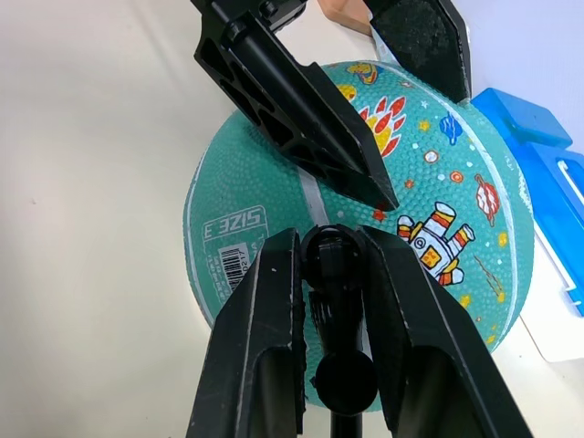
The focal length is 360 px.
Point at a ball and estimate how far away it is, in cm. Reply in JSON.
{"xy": [463, 214], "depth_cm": 11.5}
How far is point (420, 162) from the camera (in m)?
0.120
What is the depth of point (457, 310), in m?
0.065
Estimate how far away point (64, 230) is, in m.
0.211
